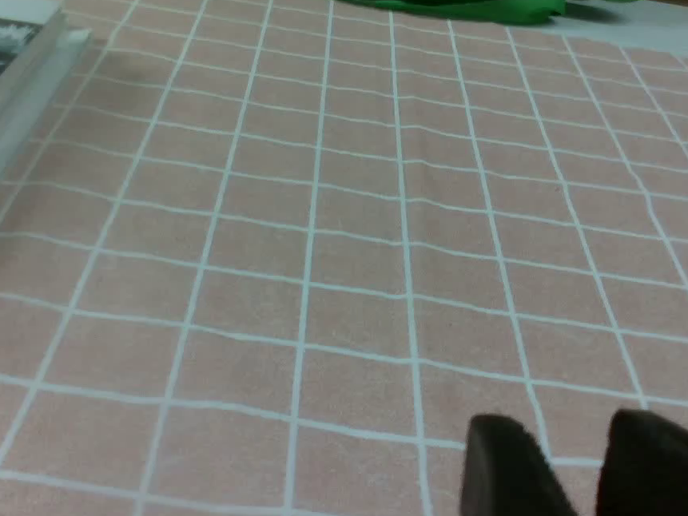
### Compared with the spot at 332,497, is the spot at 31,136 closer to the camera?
no

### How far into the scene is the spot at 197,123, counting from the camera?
40.5 centimeters

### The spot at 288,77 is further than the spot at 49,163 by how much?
11.1 centimeters

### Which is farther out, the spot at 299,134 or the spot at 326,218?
the spot at 299,134

